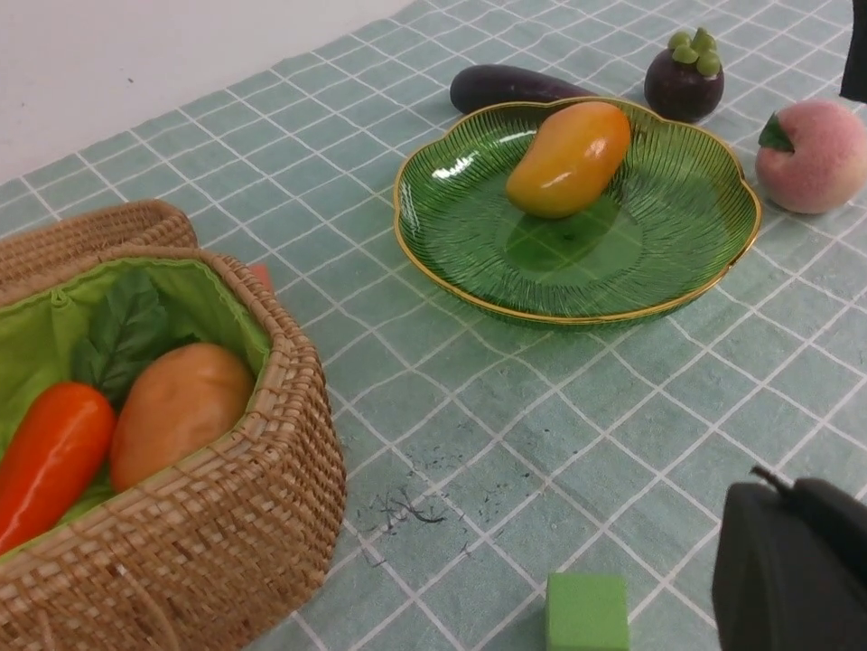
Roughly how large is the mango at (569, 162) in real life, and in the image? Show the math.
Physical size ≈ 9.4 cm
Endpoints: (537, 216), (605, 103)
Size in the image = √((605 − 537)² + (216 − 103)²) = 132 px
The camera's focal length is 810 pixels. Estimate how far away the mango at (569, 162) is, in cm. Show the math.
Distance from the camera = focal length × physical size ÷ size in the image = 810 × 9.4 ÷ 132 = 57.7 cm
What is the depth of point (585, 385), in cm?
46.0
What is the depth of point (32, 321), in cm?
37.6
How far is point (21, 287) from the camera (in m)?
0.38
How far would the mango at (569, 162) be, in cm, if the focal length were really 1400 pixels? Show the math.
Distance from the camera = focal length × physical size ÷ size in the image = 1400 × 9.4 ÷ 132 = 99.7 cm
